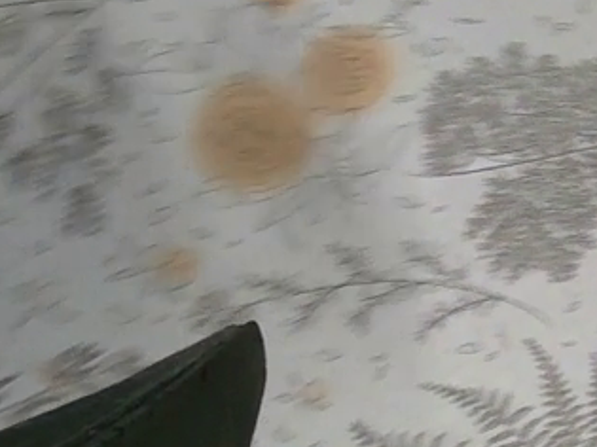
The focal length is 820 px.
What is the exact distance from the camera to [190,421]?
4.86 inches

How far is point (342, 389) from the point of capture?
0.301m

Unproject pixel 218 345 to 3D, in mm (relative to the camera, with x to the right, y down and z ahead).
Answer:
(-12, 20, 137)

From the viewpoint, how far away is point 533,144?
0.297m

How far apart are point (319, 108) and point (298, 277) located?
0.198 ft

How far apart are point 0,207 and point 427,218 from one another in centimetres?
14.2

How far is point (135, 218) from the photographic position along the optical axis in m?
0.298

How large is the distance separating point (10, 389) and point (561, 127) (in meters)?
0.213

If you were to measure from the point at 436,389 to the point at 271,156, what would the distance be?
4.10 inches

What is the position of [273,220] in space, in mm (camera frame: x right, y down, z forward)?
(-7, -1, 298)

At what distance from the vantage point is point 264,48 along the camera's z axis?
0.295 metres

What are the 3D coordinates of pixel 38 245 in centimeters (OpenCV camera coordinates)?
(-8.3, 0.8, 29.9)

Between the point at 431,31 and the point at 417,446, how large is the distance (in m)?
0.154

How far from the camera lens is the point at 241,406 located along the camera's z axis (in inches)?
5.74

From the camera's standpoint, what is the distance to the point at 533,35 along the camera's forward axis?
0.295m

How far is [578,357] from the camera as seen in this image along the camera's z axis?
301mm

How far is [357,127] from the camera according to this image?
0.296 m

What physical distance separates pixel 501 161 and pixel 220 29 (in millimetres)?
108
